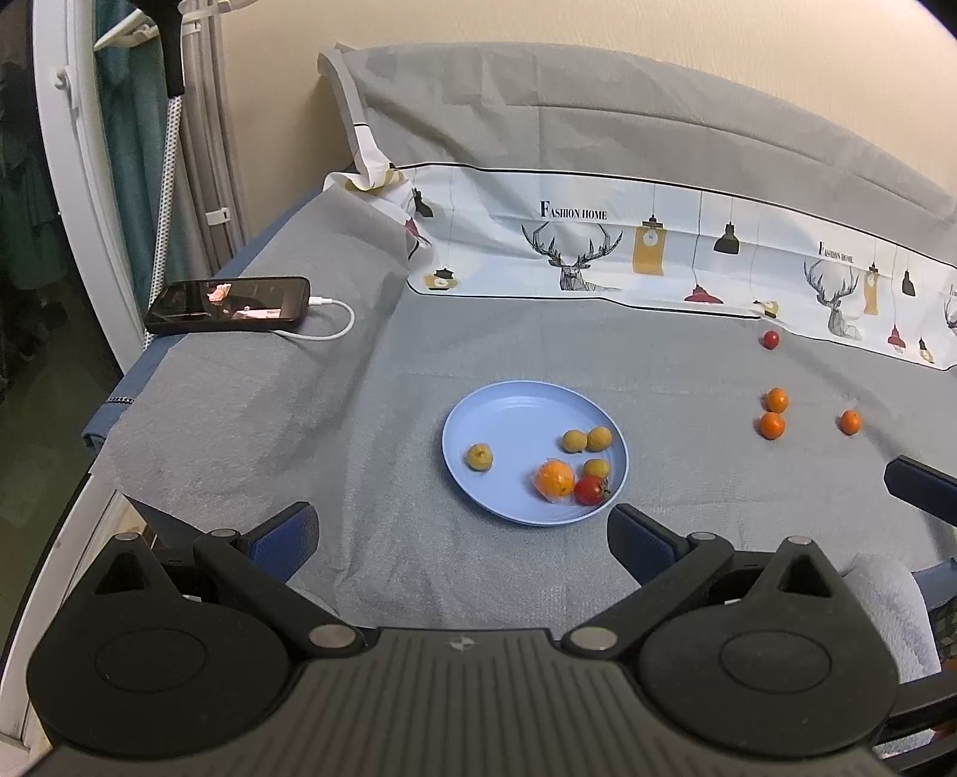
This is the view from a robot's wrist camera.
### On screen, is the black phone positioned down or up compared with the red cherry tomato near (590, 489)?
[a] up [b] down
a

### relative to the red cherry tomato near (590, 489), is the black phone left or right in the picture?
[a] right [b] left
b

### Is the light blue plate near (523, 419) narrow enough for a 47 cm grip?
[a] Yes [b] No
a

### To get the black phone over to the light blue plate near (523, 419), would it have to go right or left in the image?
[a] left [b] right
b

